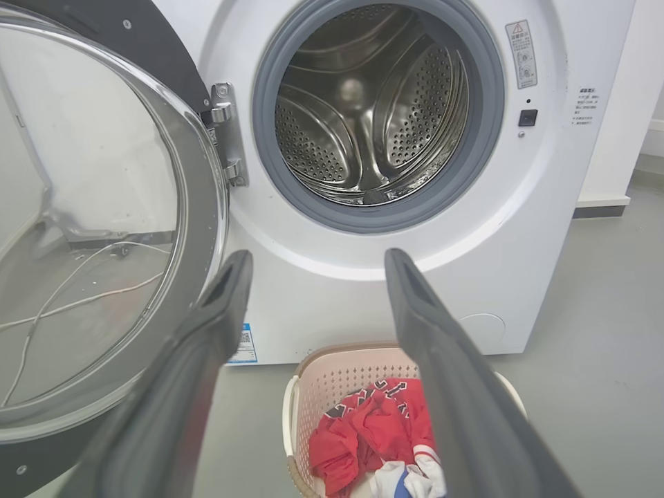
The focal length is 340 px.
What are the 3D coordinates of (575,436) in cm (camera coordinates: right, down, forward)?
(41.1, 31.7, 57.0)

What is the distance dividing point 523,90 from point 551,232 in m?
0.227

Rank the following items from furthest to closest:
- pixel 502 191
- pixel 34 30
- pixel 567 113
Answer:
pixel 502 191 > pixel 567 113 > pixel 34 30

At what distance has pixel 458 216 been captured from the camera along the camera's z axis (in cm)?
54.1

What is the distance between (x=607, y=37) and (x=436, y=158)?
0.254 m

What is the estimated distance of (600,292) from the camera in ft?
2.857

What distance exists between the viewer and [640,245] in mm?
1037

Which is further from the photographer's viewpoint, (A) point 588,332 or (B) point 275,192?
(A) point 588,332

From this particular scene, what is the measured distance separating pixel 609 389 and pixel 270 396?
649 mm

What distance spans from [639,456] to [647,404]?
117 mm

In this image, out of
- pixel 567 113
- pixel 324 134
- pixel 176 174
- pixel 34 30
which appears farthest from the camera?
pixel 324 134

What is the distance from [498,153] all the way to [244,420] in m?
0.625

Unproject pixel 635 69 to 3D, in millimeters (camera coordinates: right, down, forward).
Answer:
(894, -528, 952)

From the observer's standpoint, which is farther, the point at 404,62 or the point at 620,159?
the point at 620,159

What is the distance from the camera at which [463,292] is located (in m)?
0.599

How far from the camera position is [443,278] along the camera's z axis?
581 mm

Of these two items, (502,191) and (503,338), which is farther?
(503,338)

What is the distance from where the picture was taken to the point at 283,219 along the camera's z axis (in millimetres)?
538

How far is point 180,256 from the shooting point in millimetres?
376

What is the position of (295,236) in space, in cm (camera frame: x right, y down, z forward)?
(-6.0, -2.0, 55.4)

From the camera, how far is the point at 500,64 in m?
0.429

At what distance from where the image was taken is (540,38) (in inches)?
16.13

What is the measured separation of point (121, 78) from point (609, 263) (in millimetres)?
1217
